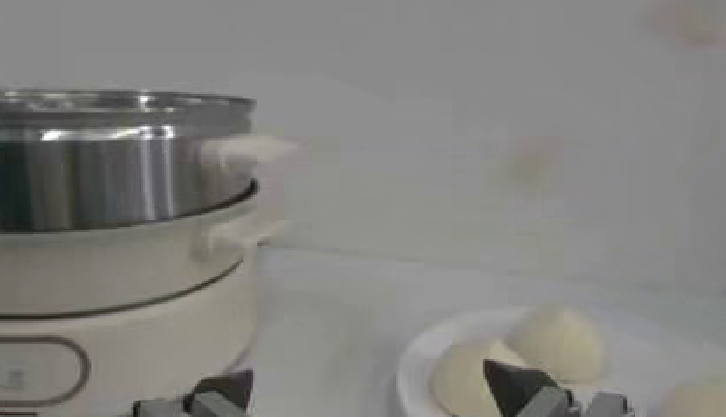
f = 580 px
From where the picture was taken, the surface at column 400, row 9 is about seventy-three centimetres away.
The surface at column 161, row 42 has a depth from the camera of eighty-one centimetres.
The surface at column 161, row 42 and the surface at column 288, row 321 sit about forty-six centimetres from each other.
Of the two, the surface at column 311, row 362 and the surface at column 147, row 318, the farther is the surface at column 311, row 362.
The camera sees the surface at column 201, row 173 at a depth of forty centimetres.
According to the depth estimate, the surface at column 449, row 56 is seventy-two centimetres from the camera.
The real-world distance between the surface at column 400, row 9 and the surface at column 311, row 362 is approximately forty-five centimetres.
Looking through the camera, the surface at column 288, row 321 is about fifty-eight centimetres away.
